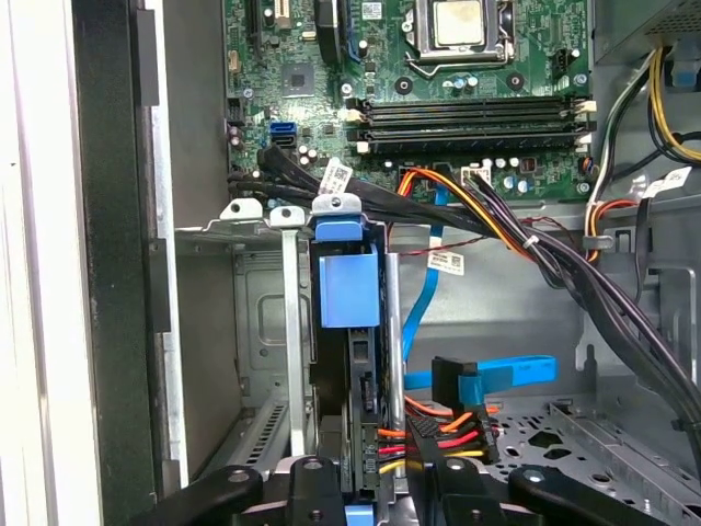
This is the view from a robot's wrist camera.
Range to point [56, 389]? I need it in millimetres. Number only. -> 325
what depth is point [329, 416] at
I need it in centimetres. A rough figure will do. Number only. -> 16
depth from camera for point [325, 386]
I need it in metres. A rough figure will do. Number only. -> 0.16
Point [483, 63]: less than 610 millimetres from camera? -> yes
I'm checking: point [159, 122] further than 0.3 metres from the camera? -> no
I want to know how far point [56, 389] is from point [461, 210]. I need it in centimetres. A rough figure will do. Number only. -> 32
